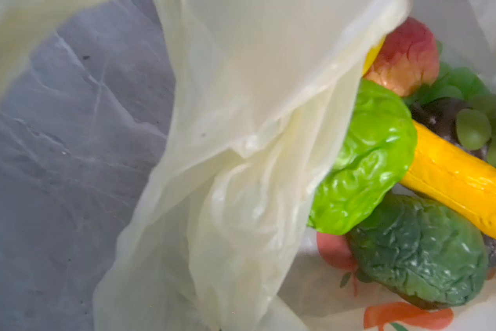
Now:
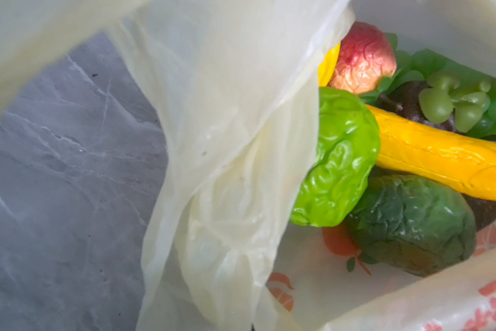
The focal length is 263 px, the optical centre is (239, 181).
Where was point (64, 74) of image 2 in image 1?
[47, 53]
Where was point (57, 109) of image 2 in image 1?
[36, 97]
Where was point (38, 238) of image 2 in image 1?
[5, 260]
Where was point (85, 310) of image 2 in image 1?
out of view
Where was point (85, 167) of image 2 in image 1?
[69, 175]
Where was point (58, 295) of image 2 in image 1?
[27, 330]
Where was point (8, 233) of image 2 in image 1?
out of view
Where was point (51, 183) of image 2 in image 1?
[25, 192]
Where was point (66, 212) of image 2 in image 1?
[42, 229]
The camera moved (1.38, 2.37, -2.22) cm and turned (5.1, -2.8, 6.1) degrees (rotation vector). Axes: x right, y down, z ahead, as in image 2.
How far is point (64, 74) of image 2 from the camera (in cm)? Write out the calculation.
Match in image 1: (47, 53)
Lens distortion: small, but non-square pixels can throw off triangulation
Depth ≈ 16.0 cm
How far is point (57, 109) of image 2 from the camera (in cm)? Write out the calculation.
Match in image 1: (36, 97)
Lens distortion: small
Corrected for the turn = (36, 97) rotated by (-5.1, 2.8, -6.1) degrees = (53, 145)
Parallax in y = 145 − 109 = 36 px
Pixels from centre = 145 − 181 = -36 px
Depth = (focal length × move down − pixels from centre × move ahead) ÷ parallax = (263 × 2.37 − (-36) × (-2.22)) ÷ 36 = (623.31 − 79.92) ÷ 36 = 543.39 ÷ 36 = 15.1 cm
